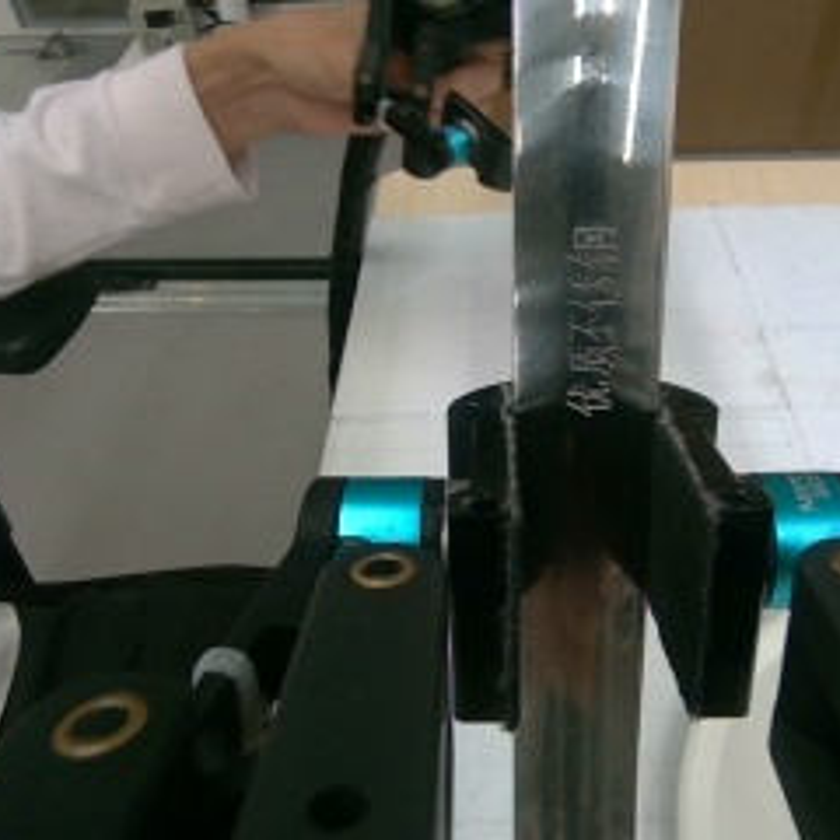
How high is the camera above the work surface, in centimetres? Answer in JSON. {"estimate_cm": 29.2}
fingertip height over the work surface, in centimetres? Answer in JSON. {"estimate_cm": 20.6}
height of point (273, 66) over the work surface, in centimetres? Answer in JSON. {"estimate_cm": 15.0}
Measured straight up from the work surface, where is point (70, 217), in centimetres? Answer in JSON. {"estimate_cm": 8.5}
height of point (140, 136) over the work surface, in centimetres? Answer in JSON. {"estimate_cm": 12.2}
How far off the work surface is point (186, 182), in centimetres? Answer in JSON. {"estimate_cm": 9.8}
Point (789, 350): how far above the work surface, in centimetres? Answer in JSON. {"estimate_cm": 0.0}
